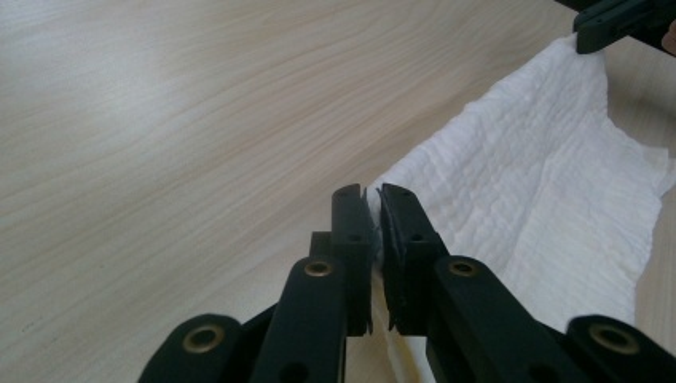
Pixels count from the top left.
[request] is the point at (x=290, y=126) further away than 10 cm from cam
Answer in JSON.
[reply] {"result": true}
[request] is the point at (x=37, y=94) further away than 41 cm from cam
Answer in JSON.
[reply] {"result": false}
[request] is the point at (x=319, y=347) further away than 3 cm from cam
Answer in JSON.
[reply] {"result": true}
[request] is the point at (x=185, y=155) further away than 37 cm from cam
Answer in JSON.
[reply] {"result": false}
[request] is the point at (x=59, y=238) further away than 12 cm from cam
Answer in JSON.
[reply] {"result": true}
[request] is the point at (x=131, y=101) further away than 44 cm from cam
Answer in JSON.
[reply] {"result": false}
